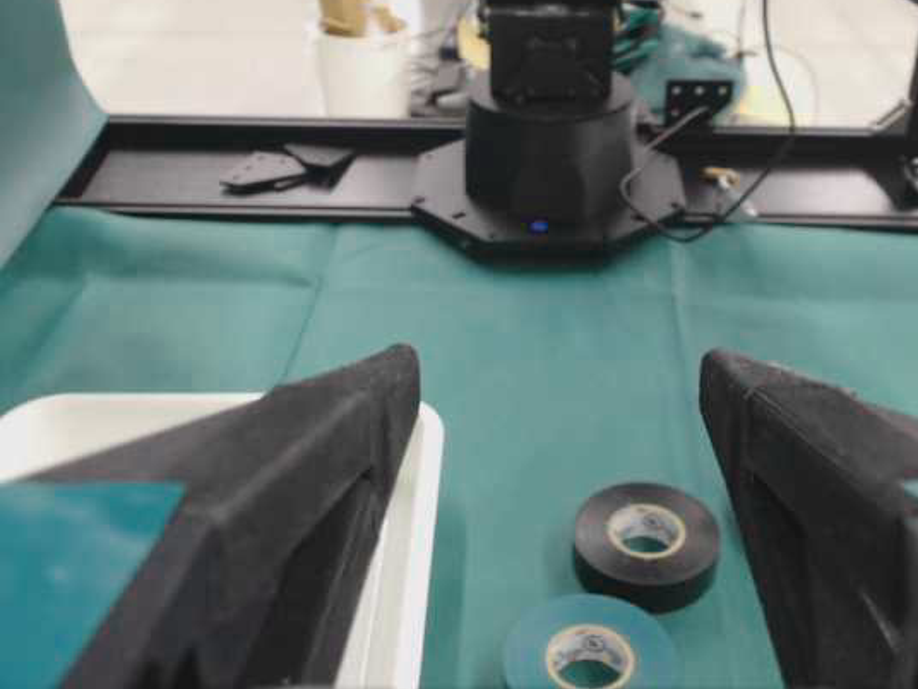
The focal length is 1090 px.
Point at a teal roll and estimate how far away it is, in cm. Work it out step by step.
Position in the image: (588, 645)
Edges: (506, 644), (672, 644)
Apparent size = 672 - 506 = 166 px
Physical size ~ 7.1 cm
Depth = focal length * physical size / apparent size = 1090 * 7.1 / 166 = 46.6 cm
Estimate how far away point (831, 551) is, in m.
0.11
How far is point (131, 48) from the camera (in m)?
2.95
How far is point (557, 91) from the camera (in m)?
0.73
